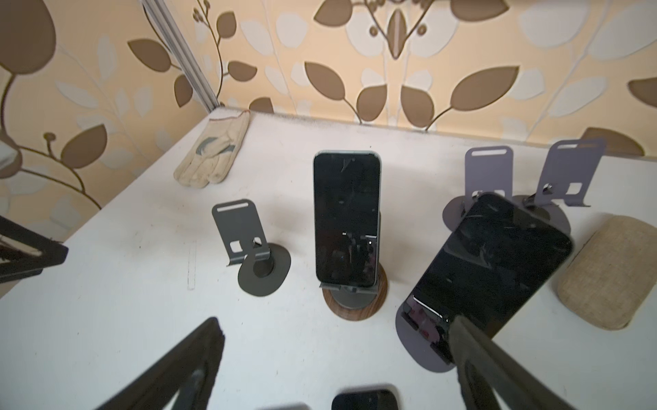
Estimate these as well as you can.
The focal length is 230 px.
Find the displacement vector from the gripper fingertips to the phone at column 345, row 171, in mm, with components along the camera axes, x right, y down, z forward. [11, -79, 139]
